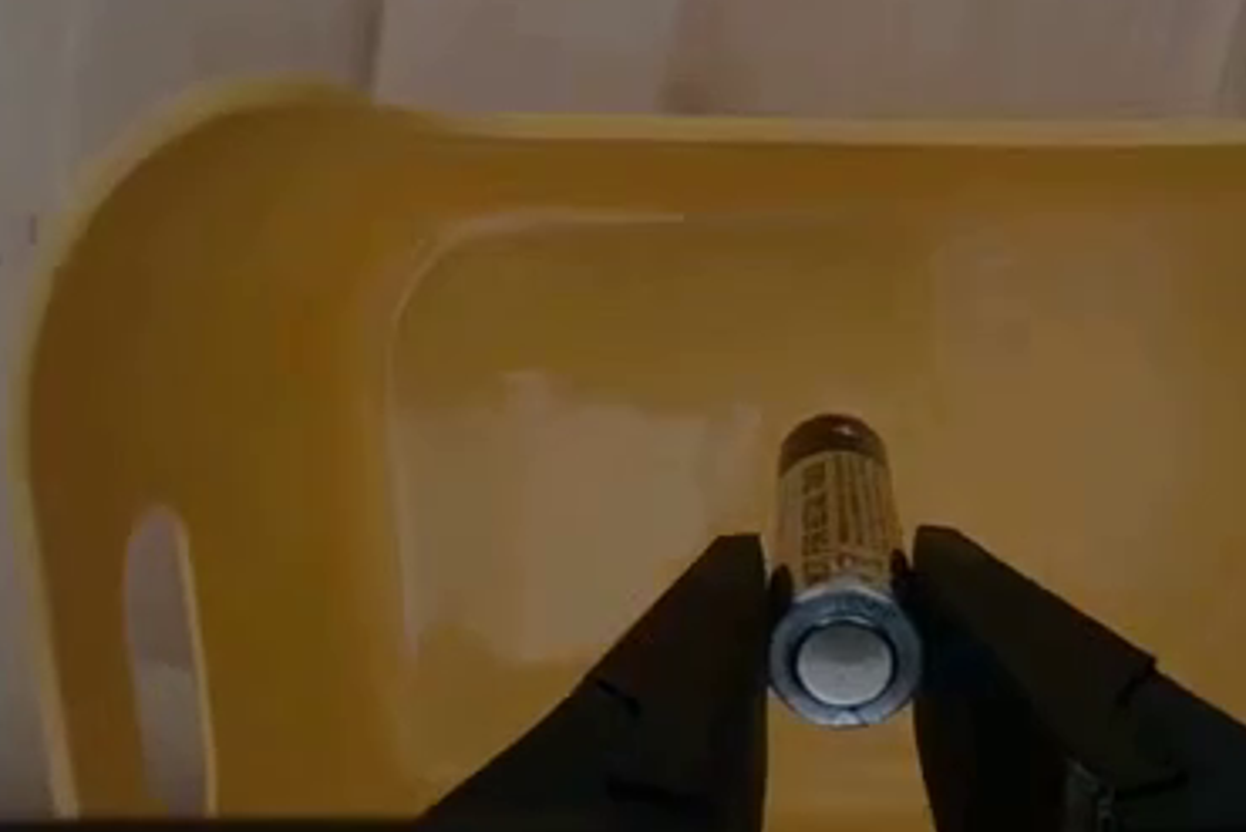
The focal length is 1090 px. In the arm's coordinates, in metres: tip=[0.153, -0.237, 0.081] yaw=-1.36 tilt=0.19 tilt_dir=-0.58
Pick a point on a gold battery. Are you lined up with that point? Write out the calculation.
Gold battery: at (840, 564)
Going straight down, the gripper lands at: (815, 587)
Error right in the image ≈ 0.000 m
Error up in the image ≈ 0.007 m
Image right, in the arm's axes = (cos(yaw), sin(yaw)) = (cos(-1.36), sin(-1.36)) = (0.209, -0.978)
Image up, in the arm's axes = (-sin(yaw), cos(yaw)) = (0.978, 0.209)
Move = error right × image right + error up × image up = 0.000 × (0.209, -0.978) + 0.007 × (0.978, 0.209) = (0.007, 0.001) m
New position = tip + move = (0.153, -0.237) + (0.007, 0.001) = (0.160, -0.236) m
Length of the move = √(0.007² + 0.001²) = 0.007 m
Lined up (within 0.02 m)? 0.007 < 0.02, so yes
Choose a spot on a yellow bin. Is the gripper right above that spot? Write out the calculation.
Yellow bin: at (240, 288)
Going straight down, the gripper lands at: (815, 587)
Error right in the image ≈ -0.067 m
Error up in the image ≈ 0.026 m
Image right, in the arm's axes = (cos(yaw), sin(yaw)) = (cos(-1.36), sin(-1.36)) = (0.209, -0.978)
Image up, in the arm's axes = (-sin(yaw), cos(yaw)) = (0.978, 0.209)
Move = error right × image right + error up × image up = -0.067 × (0.209, -0.978) + 0.026 × (0.978, 0.209) = (0.011, 0.071) m
New position = tip + move = (0.153, -0.237) + (0.011, 0.071) = (0.164, -0.166) m
Length of the move = √(0.011² + 0.071²) = 0.072 m
Lined up (within 0.02 m)? 0.072 ≥ 0.02, so no
